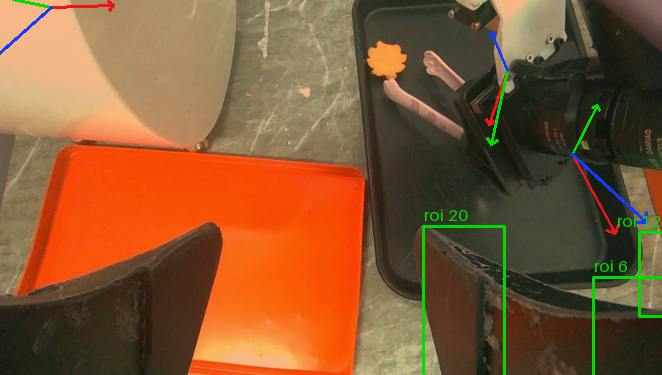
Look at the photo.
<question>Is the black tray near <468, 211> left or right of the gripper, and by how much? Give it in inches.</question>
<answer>right: 5.7 inches</answer>
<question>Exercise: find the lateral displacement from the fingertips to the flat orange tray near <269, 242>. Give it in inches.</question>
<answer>left: 2.1 inches</answer>
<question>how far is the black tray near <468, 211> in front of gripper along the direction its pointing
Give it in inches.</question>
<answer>around 4.6 inches</answer>
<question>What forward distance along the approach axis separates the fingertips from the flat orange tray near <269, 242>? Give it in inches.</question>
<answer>around 3.5 inches</answer>
